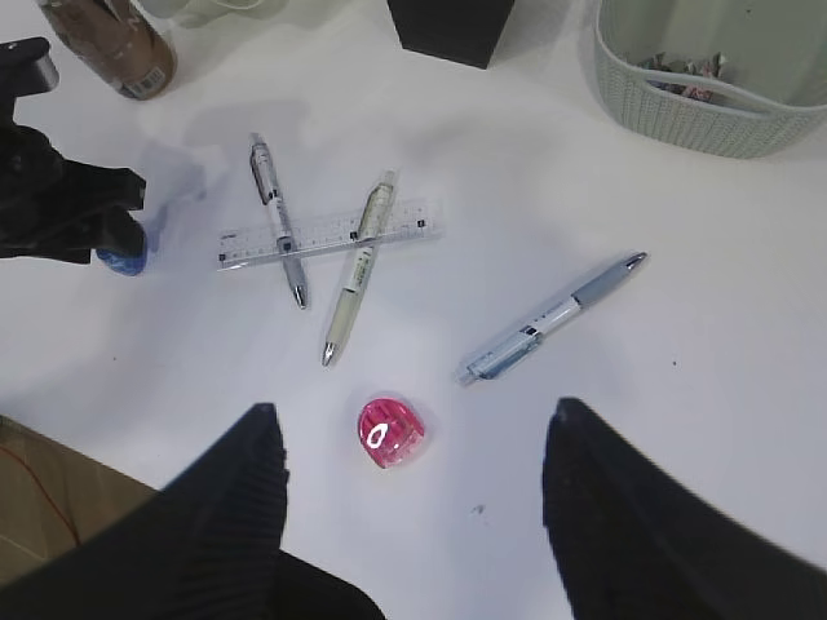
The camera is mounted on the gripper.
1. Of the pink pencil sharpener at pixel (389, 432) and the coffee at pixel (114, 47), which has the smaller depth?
The pink pencil sharpener
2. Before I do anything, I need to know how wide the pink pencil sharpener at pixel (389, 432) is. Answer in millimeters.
41 millimeters
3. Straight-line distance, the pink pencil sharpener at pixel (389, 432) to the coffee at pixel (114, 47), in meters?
0.349 meters
